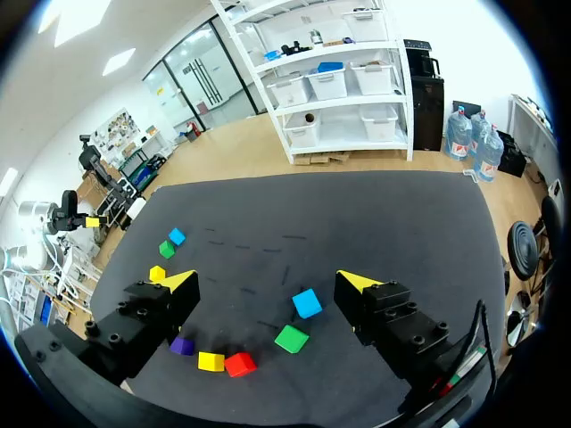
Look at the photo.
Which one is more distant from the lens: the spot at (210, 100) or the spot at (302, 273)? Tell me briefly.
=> Probably the spot at (210, 100).
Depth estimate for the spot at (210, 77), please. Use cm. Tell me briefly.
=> Maybe 285 cm.
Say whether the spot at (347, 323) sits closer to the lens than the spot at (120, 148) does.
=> Yes.
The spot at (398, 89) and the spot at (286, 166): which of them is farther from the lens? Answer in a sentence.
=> The more distant is the spot at (286, 166).
